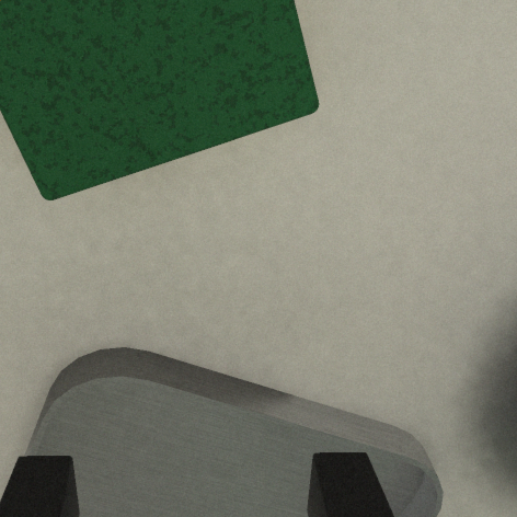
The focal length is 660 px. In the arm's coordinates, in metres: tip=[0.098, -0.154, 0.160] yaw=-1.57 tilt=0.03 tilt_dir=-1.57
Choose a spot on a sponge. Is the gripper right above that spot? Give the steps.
Sponge: at (136, 80)
Going straight down, the gripper lands at: (178, 193)
Offset right in the image ≈ -0.013 m
Offset up in the image ≈ 0.047 m
Image right, in the arm's axes = (cos(yaw), sin(yaw)) = (cos(-1.57), sin(-1.57)) = (0.001, -1.000)
Image up, in the arm's axes = (-sin(yaw), cos(yaw)) = (1.000, 0.001)
Move = offset right * image right + offset up * image up = -0.013 * (0.001, -1.000) + 0.047 * (1.000, 0.001) = (0.047, 0.013) m
Target = tip + move = (0.098, -0.154) + (0.047, 0.013) = (0.145, -0.141) m
Distance to move = sqrt(0.047^2 + 0.013^2) = 0.049 m
Lined up (within 0.02 m)? 0.049 >= 0.02, so no
